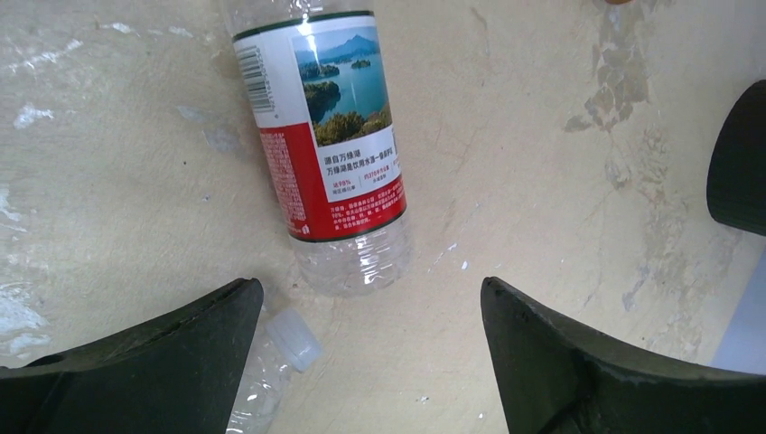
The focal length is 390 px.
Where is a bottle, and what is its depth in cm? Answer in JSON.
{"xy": [307, 47], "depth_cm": 14.5}
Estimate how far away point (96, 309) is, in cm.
18.7
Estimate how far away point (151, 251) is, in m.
0.19
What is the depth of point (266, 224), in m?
0.22
